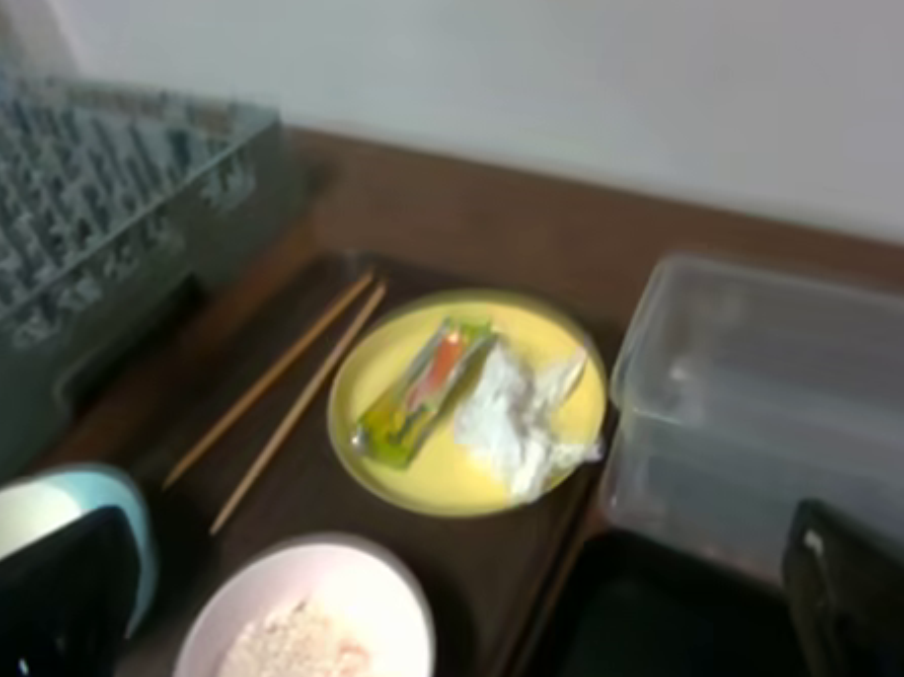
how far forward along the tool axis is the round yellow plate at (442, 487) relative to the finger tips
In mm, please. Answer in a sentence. The fingertips would draw level with the round yellow plate at (442, 487) after a forward move of 258 mm.
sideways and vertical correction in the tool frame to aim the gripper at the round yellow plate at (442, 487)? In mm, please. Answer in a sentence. Aligning the claw with the round yellow plate at (442, 487) in the tool frame takes 5 mm left and 195 mm down.
